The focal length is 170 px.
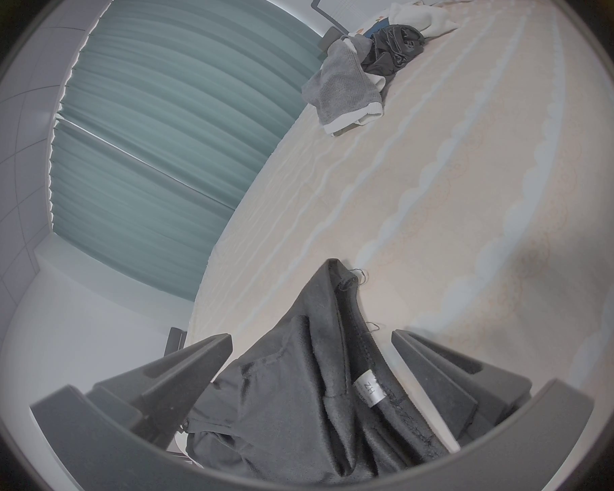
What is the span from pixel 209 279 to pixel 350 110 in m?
0.933

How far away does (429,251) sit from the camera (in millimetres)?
101

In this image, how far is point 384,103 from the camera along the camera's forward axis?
22.3 cm

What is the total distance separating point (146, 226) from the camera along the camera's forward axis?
1.450 m

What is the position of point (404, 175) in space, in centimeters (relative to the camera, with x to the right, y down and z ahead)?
(9.0, -6.5, 14.3)

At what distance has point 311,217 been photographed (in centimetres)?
24.6

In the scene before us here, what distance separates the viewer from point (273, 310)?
0.221 m

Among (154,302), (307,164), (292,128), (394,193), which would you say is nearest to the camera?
(394,193)

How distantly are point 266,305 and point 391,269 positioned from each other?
0.186 m

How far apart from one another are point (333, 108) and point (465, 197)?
282 mm

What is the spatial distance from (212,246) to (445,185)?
2.047 metres

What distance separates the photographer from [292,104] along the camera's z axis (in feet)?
3.929

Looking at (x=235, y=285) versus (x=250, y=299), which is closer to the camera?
(x=250, y=299)

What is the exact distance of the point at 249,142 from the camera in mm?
1301

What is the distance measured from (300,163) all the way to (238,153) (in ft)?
4.040

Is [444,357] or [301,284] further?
[301,284]

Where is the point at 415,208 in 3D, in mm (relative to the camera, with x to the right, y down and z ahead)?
(84, -29, 121)

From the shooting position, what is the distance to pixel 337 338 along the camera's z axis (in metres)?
0.111

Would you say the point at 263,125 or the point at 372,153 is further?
the point at 263,125

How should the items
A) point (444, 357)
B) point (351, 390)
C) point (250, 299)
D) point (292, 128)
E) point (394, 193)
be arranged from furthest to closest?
point (292, 128) → point (250, 299) → point (394, 193) → point (351, 390) → point (444, 357)

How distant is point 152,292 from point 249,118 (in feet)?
7.838

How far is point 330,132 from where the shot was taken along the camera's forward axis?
1.021 ft

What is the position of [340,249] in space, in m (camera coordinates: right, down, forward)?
(0.033, 0.004, 0.170)
